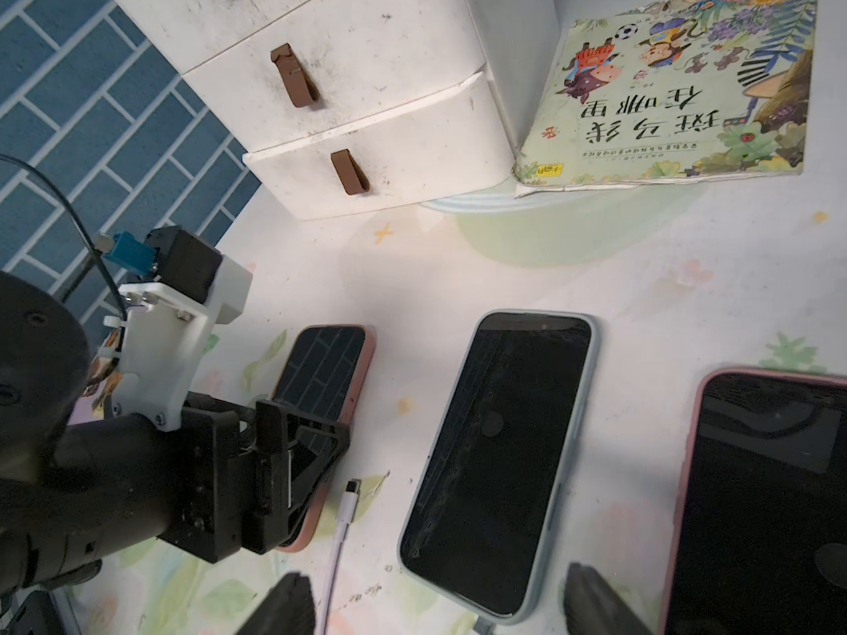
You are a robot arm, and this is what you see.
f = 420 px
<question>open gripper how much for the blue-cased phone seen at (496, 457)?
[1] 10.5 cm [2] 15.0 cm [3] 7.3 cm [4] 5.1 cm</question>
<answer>3</answer>
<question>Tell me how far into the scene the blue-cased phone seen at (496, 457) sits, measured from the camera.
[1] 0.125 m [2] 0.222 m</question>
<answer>2</answer>
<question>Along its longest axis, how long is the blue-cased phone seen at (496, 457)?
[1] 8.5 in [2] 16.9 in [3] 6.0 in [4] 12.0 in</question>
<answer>3</answer>
